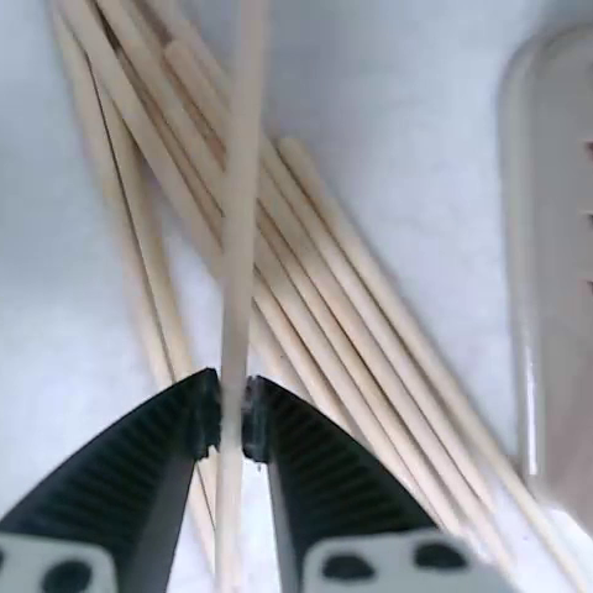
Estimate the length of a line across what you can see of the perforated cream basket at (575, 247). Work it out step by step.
Real span ≈ 13.1 cm
Edges: (567, 29), (567, 512)
Span in pixels = 512 - 29 = 483 px
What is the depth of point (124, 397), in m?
0.159
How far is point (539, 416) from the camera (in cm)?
16.7
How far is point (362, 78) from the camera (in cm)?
13.9
